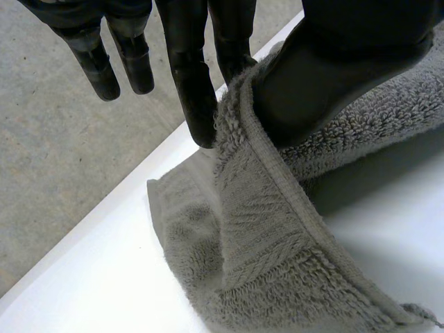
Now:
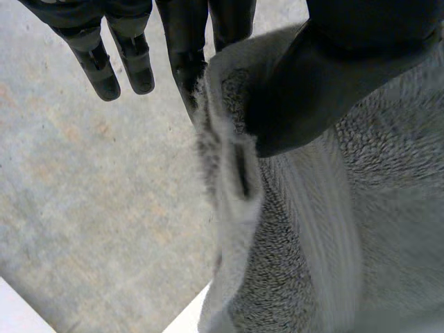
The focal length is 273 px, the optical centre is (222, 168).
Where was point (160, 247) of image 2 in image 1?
[24, 187]
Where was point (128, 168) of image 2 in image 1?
out of view
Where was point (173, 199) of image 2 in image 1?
[35, 138]
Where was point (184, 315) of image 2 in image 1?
[54, 250]
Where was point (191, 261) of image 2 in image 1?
[61, 200]
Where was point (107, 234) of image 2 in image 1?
out of view
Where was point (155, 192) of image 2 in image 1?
[11, 130]
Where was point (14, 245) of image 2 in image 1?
out of view
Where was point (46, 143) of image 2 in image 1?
out of view
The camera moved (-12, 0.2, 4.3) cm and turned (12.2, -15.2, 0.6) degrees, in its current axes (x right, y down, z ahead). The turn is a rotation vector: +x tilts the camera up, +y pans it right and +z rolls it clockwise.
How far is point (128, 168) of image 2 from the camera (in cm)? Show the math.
Match in image 1: out of view, so can't triangulate
Depth ≈ 59.4 cm
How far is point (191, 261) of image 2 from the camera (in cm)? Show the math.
Match in image 1: (61, 200)
Lens distortion: small
Corrected for the turn = (61, 200) rotated by (-12.2, 15.2, -0.6) degrees = (143, 256)
Parallax in x = 143 - 191 = -48 px
Pixels from centre = 143 - 222 = -79 px
Depth = (focal length · move right - pixels from centre · move ahead) / parallax = (273 · (-12) - (-79) · 4.3) / (-48) = (-3276 - (-339.7)) / (-48) = -2936.3 / (-48) = 61.2 cm
